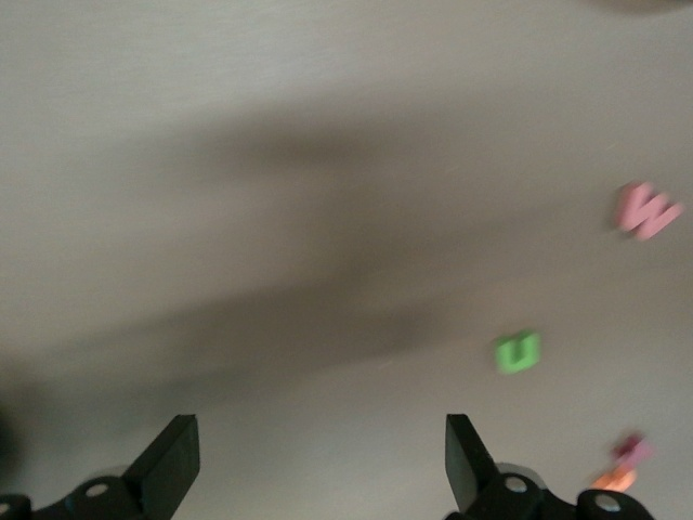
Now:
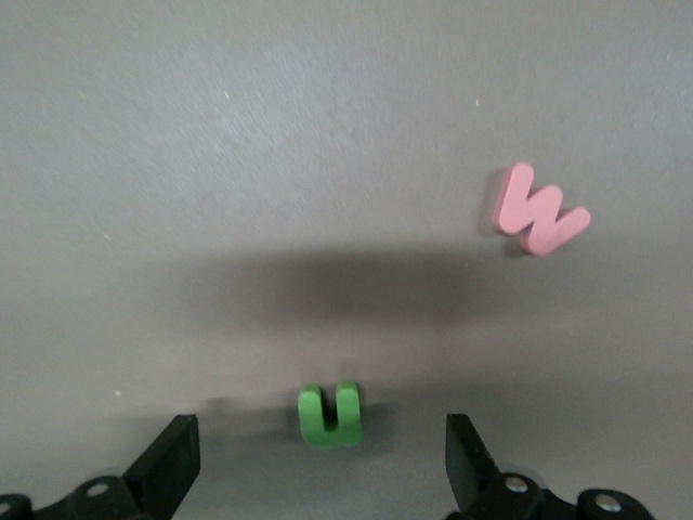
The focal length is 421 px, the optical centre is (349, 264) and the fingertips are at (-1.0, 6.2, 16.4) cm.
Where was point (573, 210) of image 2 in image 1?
[672, 206]
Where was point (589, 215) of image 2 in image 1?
[683, 206]
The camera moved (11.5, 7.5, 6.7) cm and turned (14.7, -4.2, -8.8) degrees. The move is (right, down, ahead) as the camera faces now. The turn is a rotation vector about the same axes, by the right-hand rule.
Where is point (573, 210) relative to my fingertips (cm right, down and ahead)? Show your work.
In image 1: (672, 206)
Lens distortion: small
With the camera's turn undone = (672, 206) rotated by (-14.7, 4.2, 8.8) degrees = (726, 371)
Shift in y = 371 − 210 = 161 px
Pixels from centre = 371 − 264 = 107 px
Depth = (focal length × move down − pixels from centre × move ahead) ÷ shift = (421 × 7.5 − 107 × 6.7) ÷ 161 = (3157.5 − 716.9) ÷ 161 = 2440.6 ÷ 161 = 15.2 cm
Right of the camera = (x − centre x) × depth ÷ focal length = (573 − 349) × 15.2 ÷ 421 = 8.1 cm
Down from the camera = (y − centre y) × depth ÷ focal length = (210 − 264) × 15.2 ÷ 421 = -1.9 cm
From the fingertips = (right, down, depth) − fingertips = (8.1, -1.9, 15.2) − (-1.0, 6.2, 16.4) = (9.1, -8.1, -1.2) cm
Would the fingertips close on that exact spot? no
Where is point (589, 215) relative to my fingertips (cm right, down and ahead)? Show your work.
In image 1: (683, 206)
Lens distortion: small
With the camera's turn undone = (683, 206) rotated by (-14.7, 4.2, 8.8) degrees = (738, 373)
Shift in y = 373 − 215 = 158 px
Pixels from centre = 373 − 264 = 109 px
Depth = (focal length × move down − pixels from centre × move ahead) ÷ shift = (421 × 7.5 − 109 × 6.7) ÷ 158 = (3157.5 − 730.3) ÷ 158 = 2427.2 ÷ 158 = 15.4 cm
Right of the camera = (x − centre x) × depth ÷ focal length = (589 − 349) × 15.4 ÷ 421 = 8.8 cm
Down from the camera = (y − centre y) × depth ÷ focal length = (215 − 264) × 15.4 ÷ 421 = -1.8 cm
From the fingertips = (right, down, depth) − fingertips = (8.8, -1.8, 15.4) − (-1.0, 6.2, 16.4) = (9.8, -8.0, -1.0) cm
Would the fingertips close on that exact spot? no
